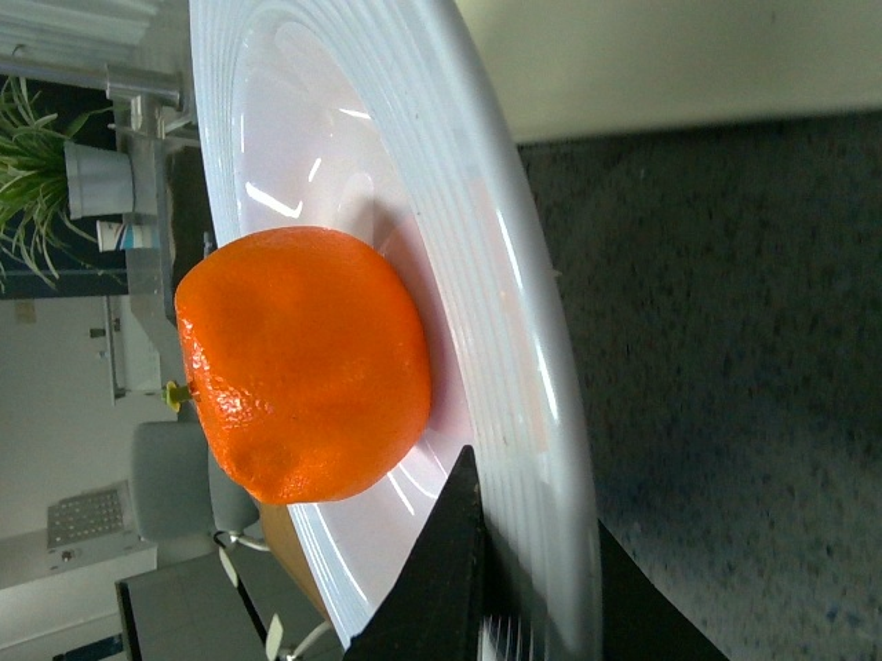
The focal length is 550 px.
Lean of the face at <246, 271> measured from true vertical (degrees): 26
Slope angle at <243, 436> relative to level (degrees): 47
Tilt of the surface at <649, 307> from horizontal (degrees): 0
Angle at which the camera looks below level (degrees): 34
